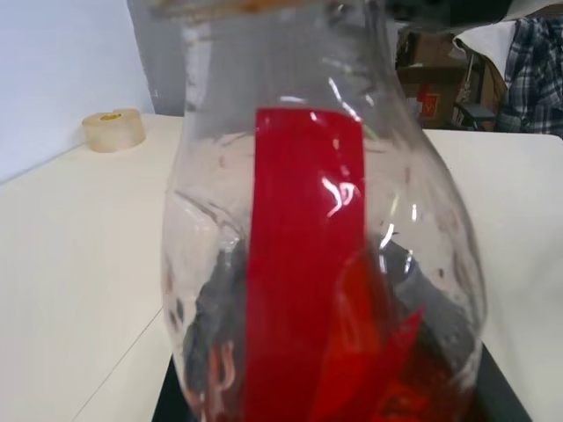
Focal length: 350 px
> What distance is the point at (12, 172) from the camera at? Answer in centimetres. Just the number.
56.8
> Depth estimate for the point at (527, 316), please. Answer in centimetres. Just the number.
29.6
> how far away is the point at (34, 403) from the camera in this shot
Answer in centimetres. Just the number.
25.2
> quick check: the point at (529, 331) or the point at (524, 84) closer to cam?
point at (529, 331)
> what is distance of the point at (95, 359) to the camera
Answer in centimetres. Just the number.
28.1
> What is the distance between the camera and the point at (123, 147)? Answer in centimetres. Just the number.
66.0
